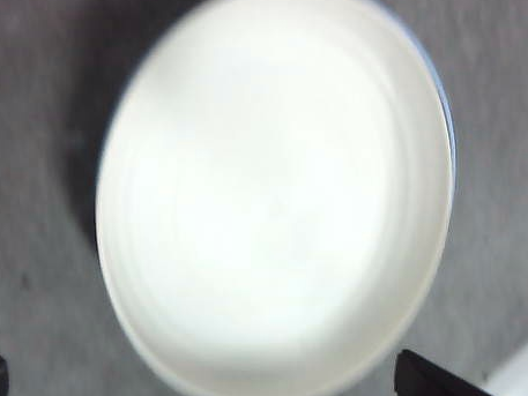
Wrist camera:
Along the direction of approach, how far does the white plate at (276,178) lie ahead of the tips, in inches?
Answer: 6.2 in ahead.
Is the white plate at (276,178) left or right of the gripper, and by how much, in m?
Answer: Maybe 0.036 m right.
